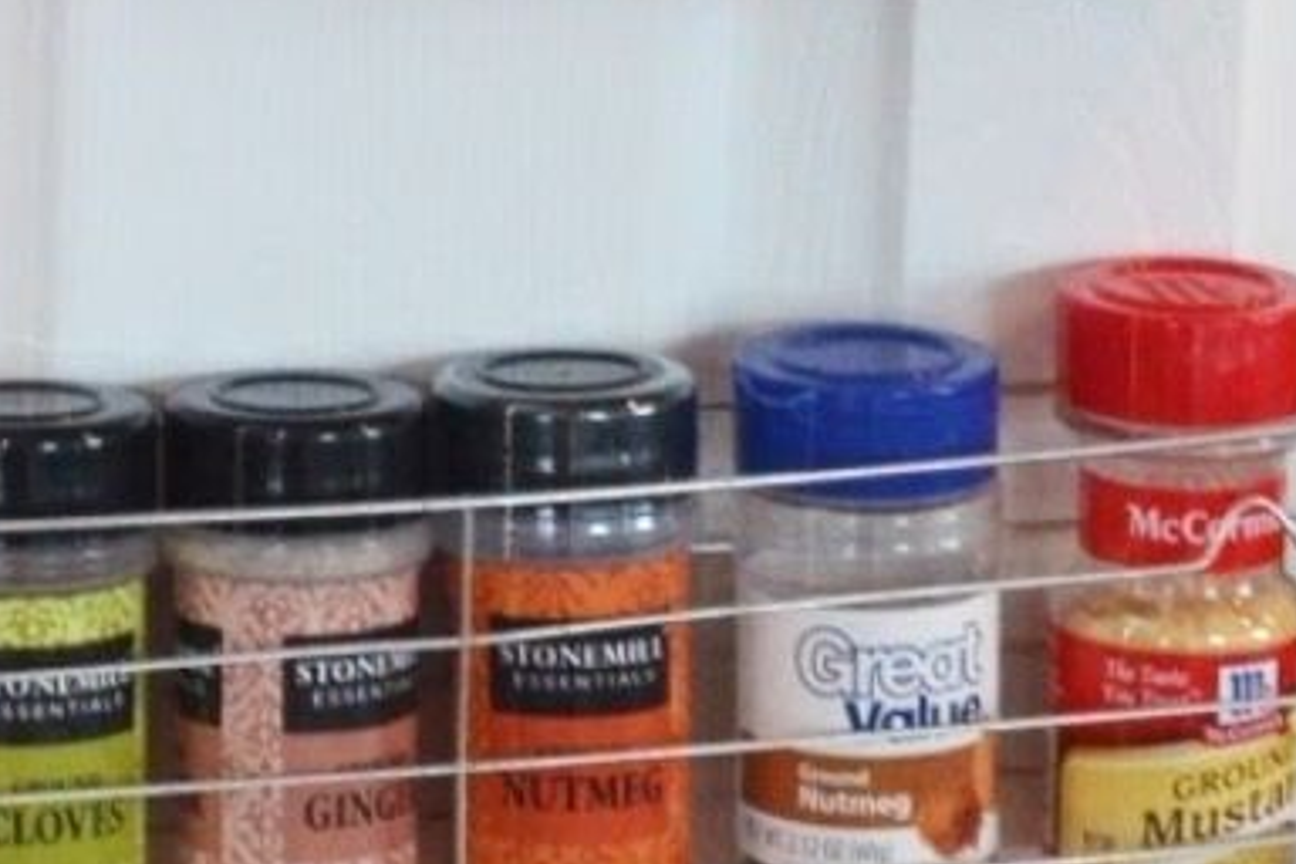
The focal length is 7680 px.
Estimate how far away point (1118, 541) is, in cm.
133.8
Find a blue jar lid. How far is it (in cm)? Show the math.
Position in the image: (869, 410)
Opposite edges: (737, 396), (997, 423)
Apparent size = √((997 − 737)² + (423 − 396)²) = 261 px
Physical size ≈ 4.5 cm
Depth = focal length × physical size ÷ apparent size = 7680 × 4.5 ÷ 261 = 132.4 cm
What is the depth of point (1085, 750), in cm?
133.2
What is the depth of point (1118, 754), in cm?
132.9
